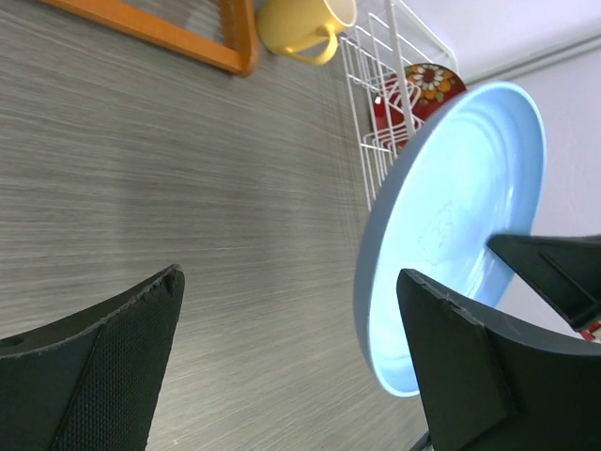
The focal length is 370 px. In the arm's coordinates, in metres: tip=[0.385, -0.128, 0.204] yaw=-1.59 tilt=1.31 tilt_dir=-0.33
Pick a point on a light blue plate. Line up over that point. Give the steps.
Light blue plate: pixel (464, 183)
Spot straight below the gripper: (100, 300)
Offset right in the picture ≈ 0.131 m
Offset up in the picture ≈ 0.072 m
Picture right, in the arm's axes = (cos(yaw), sin(yaw)) = (cos(-1.59), sin(-1.59)) = (-0.019, -1.000)
Picture up, in the arm's axes = (-sin(yaw), cos(yaw)) = (1.000, -0.019)
Move = offset right × picture right + offset up × picture up = 0.131 × (-0.019, -1.000) + 0.072 × (1.000, -0.019) = (0.070, -0.132) m
New position = tip + move = (0.385, -0.128) + (0.070, -0.132) = (0.455, -0.260) m
Distance to move = √(0.070² + (-0.132)²) = 0.149 m
Lined up before moving (within 0.02 m)? 0.149 ≥ 0.02, so no
